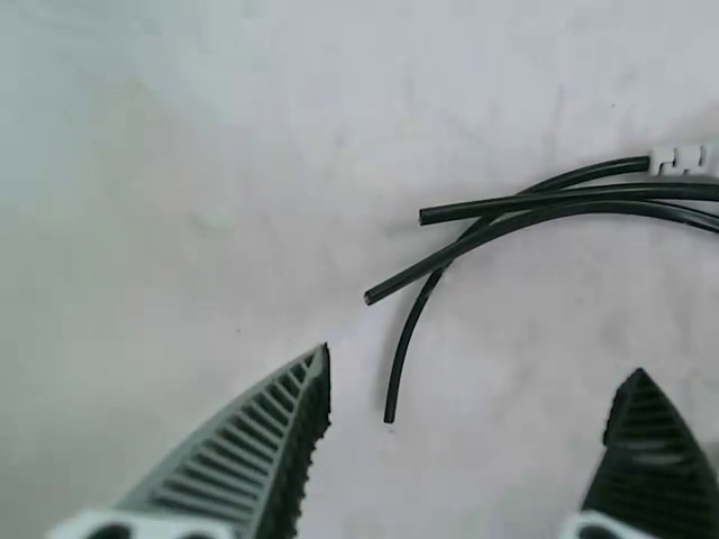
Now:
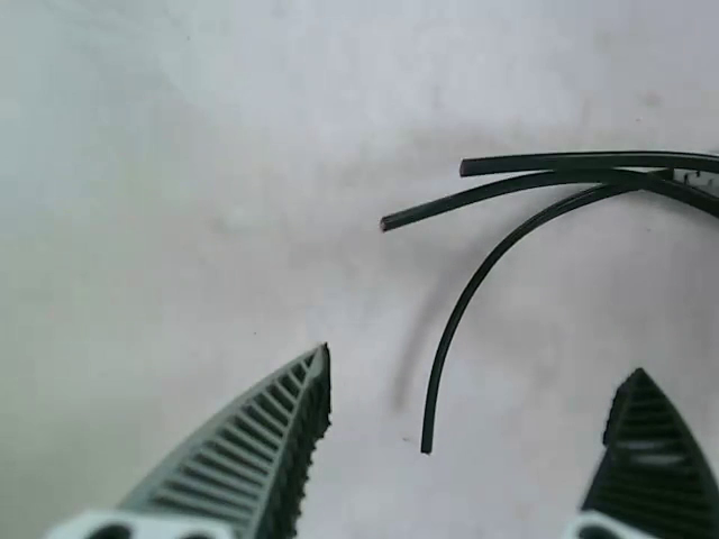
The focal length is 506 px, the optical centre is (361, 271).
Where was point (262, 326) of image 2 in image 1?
[245, 326]
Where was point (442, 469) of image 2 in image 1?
[430, 466]
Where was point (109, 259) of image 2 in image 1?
[92, 263]
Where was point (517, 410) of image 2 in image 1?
[500, 404]
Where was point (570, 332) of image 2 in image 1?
[552, 325]
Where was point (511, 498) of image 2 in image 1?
[497, 491]
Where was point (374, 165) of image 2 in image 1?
[353, 163]
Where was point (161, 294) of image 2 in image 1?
[144, 297]
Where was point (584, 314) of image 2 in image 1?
[566, 307]
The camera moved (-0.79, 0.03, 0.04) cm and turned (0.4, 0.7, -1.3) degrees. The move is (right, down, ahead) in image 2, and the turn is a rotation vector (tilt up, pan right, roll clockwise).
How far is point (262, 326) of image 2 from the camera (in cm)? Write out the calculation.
Same point in image 1: (245, 326)
Lens distortion: small
With the camera's turn undone = (245, 326) rotated by (-0.4, -0.7, 1.3) degrees = (237, 327)
Parallax in x = 237 - 262 = -25 px
Pixels from centre = 237 - 361 = -124 px
Depth = (focal length * move right - pixels from centre * move ahead) / parallax = (506 * (-0.79) - (-124) * 0.04) / (-25) = (-399.74 - (-4.96)) / (-25) = -394.78 / (-25) = 15.8 cm
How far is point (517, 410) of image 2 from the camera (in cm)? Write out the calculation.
Same point in image 1: (500, 404)
Lens distortion: small
With the camera's turn undone = (500, 404) rotated by (-0.4, -0.7, 1.3) degrees = (491, 410)
Parallax in x = 491 - 517 = -26 px
Pixels from centre = 491 - 361 = 130 px
Depth = (focal length * move right - pixels from centre * move ahead) / parallax = (506 * (-0.79) - 130 * 0.04) / (-26) = (-399.74 - 5.2) / (-26) = -404.94 / (-26) = 15.6 cm
